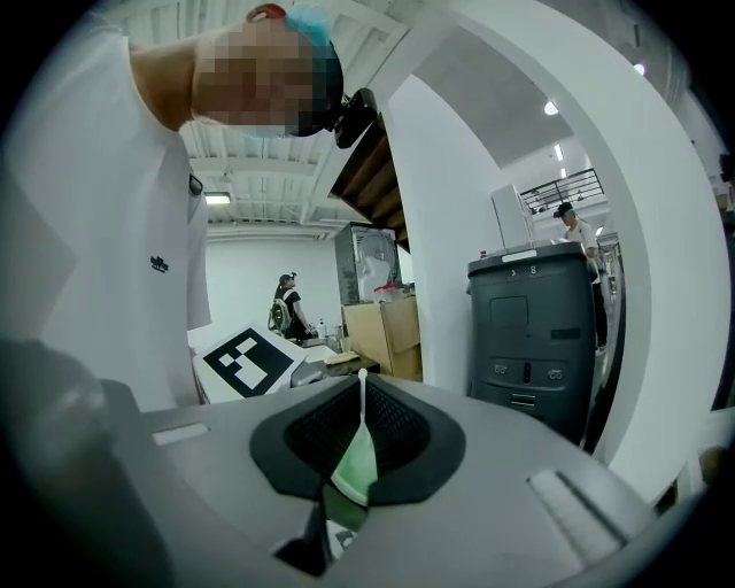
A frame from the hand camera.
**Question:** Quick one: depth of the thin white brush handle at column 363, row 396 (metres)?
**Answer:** Maybe 0.099 m.

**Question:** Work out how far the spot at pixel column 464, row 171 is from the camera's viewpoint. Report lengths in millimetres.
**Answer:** Estimated at 1317 mm.

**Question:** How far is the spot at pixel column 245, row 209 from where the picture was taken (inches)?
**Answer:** Estimated at 97.8 in.

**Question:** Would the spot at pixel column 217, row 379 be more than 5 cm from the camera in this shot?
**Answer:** yep

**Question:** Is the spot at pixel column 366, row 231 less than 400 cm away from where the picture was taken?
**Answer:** yep

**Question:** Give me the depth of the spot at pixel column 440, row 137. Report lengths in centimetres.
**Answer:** Depth: 121.7 cm.

